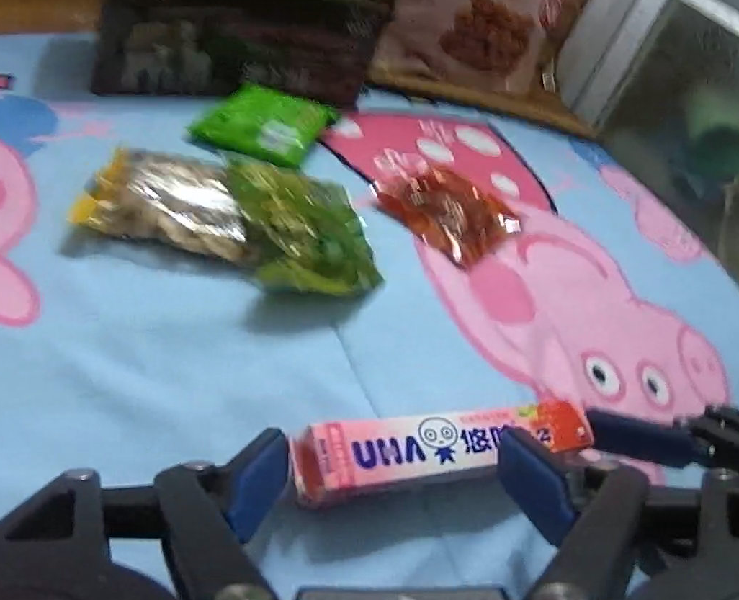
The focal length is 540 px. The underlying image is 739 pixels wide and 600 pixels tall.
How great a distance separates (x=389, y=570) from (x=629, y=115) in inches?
28.08

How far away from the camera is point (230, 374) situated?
0.184 metres

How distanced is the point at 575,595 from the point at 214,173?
0.225 m

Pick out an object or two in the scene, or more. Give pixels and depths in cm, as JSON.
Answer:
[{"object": "long pink UHA candy box", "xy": [439, 450], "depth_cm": 15.9}, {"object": "blue Peppa Pig sheet", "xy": [101, 382], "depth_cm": 16.2}]

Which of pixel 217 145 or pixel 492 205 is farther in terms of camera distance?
pixel 492 205

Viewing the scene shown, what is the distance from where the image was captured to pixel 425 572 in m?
0.154

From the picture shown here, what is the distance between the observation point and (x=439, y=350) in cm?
23.0

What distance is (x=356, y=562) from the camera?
15.0 centimetres

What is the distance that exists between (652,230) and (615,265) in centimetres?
12.0

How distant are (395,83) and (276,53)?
0.145 meters

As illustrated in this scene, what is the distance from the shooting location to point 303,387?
19.2cm

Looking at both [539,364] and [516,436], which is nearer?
[516,436]

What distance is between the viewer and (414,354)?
22.3cm

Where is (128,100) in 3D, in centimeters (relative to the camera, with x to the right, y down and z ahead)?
(-15.3, -12.6, 29.8)

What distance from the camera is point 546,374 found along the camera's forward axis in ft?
0.798

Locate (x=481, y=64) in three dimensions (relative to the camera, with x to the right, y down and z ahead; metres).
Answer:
(0.112, -0.242, 0.504)

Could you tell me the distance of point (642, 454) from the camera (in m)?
0.191

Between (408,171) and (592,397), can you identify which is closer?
(592,397)
